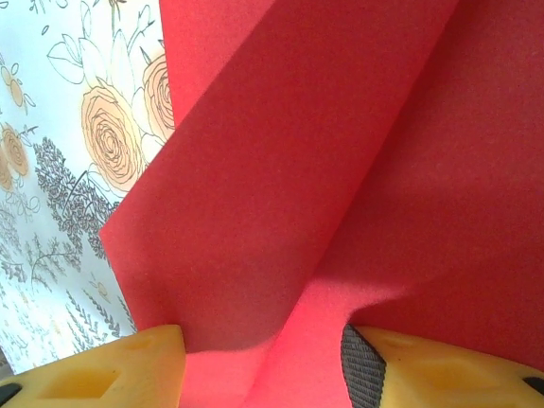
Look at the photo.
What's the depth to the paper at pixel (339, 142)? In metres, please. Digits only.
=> 0.071
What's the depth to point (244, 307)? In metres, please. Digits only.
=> 0.094
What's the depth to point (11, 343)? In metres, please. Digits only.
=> 0.436
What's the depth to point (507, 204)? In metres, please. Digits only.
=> 0.062
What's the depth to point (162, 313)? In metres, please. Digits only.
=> 0.096
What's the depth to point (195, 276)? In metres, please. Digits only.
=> 0.092
